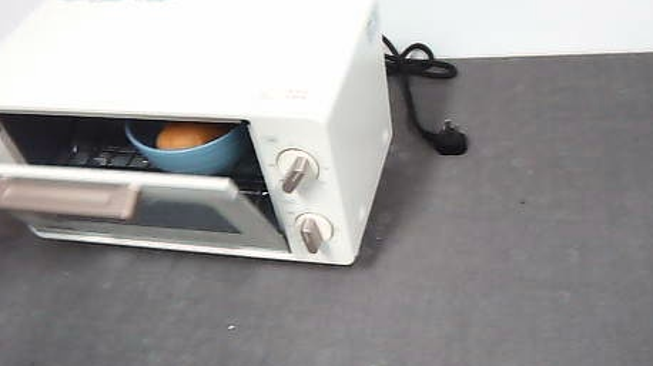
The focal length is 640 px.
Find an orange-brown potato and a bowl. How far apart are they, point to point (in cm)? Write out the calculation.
Orange-brown potato: at (180, 134), depth ≈ 56.4 cm
Bowl: at (218, 155), depth ≈ 56.5 cm
Gap across the image ≈ 3.8 cm
Depth gap = 56.5 − 56.4 = 0.1 cm
Total distance = √(gap across the image² + depth gap²) = √(3.8² + 0.1²) = 3.8 cm
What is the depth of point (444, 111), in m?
0.812
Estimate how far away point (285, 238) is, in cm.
62.6
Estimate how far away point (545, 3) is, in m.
0.819
